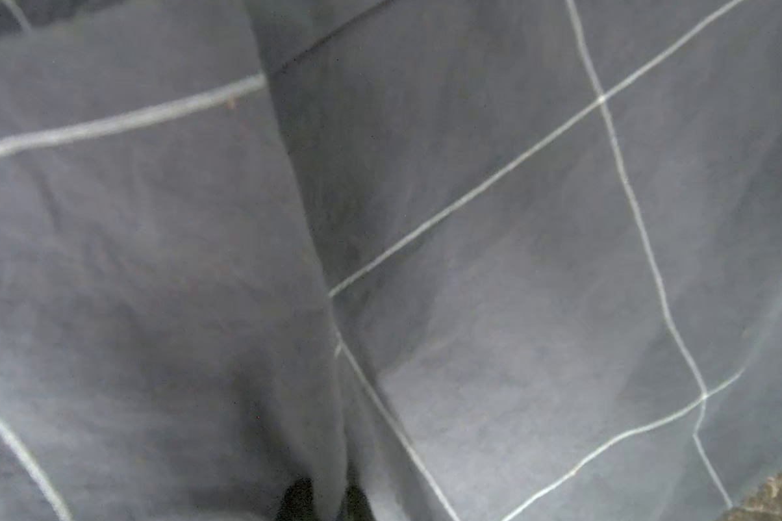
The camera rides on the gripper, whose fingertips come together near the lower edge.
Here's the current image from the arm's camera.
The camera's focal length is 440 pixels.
Up or down in image to aim the jaws at the pillowcase at (x=597, y=217) ... Up.
side offset from the jaws to the pillowcase at (x=597, y=217) ... Right 6.7 centimetres.
